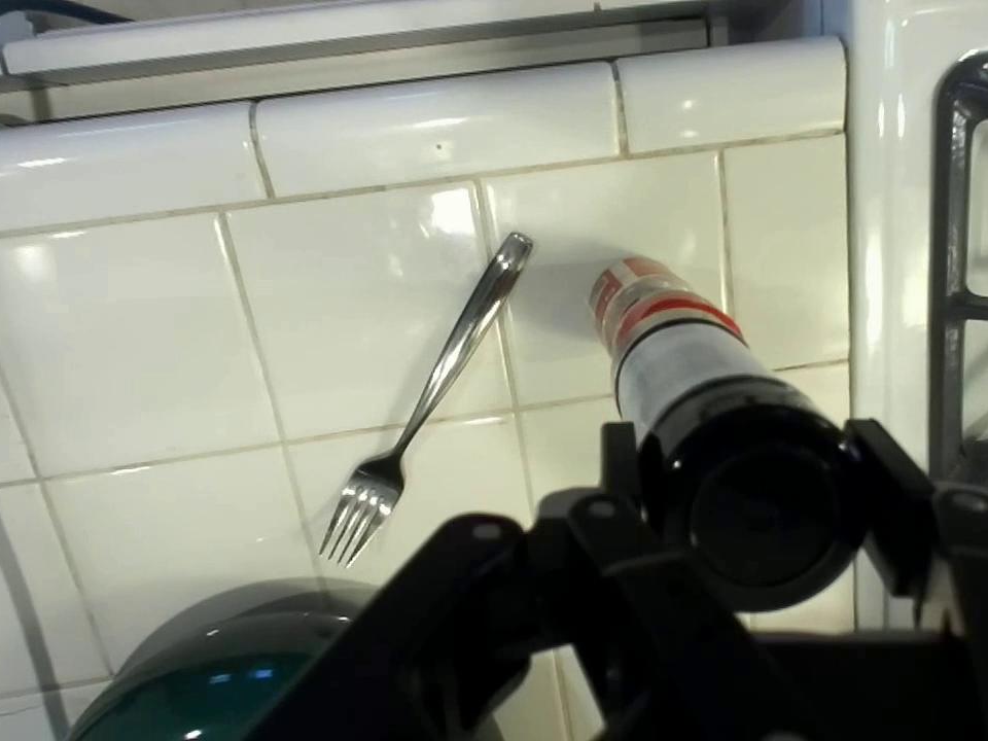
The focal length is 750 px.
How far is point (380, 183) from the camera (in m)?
0.332
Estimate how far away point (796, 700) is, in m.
0.075
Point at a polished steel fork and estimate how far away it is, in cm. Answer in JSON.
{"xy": [447, 376], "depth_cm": 35.4}
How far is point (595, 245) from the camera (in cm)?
35.1
